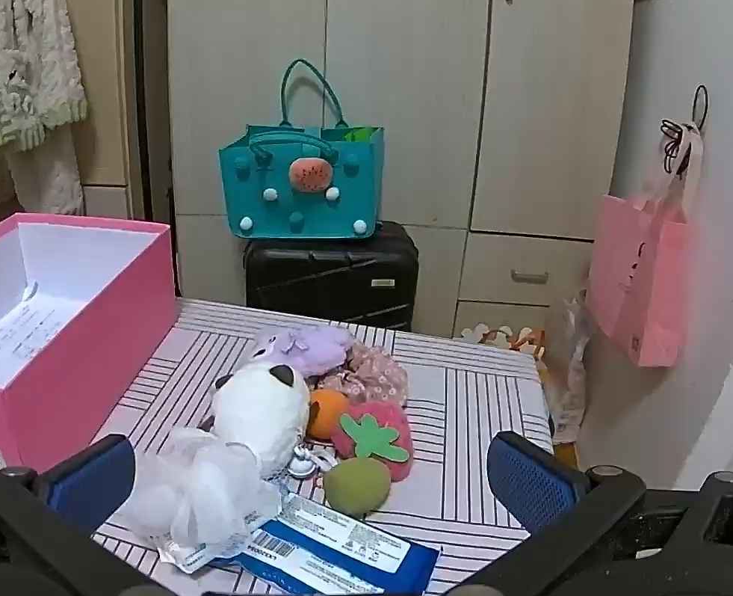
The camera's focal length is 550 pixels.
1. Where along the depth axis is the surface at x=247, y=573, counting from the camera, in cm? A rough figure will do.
It's 31 centimetres away.
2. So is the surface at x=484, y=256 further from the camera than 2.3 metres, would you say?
no
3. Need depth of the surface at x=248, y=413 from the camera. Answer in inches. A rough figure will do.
I'd estimate 14 inches.
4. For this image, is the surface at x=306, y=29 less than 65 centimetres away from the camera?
no
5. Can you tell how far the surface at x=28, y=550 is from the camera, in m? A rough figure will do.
I'd say 0.06 metres.
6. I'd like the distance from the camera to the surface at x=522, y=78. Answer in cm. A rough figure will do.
I'd say 113 centimetres.
